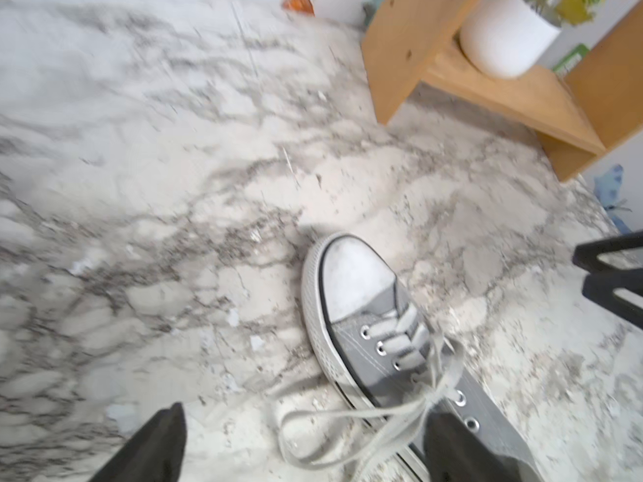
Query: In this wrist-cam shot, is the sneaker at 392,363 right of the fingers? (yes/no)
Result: Yes
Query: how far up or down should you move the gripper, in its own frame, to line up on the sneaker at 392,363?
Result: Down by 9cm
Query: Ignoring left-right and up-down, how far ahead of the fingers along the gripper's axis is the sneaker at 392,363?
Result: About 11cm
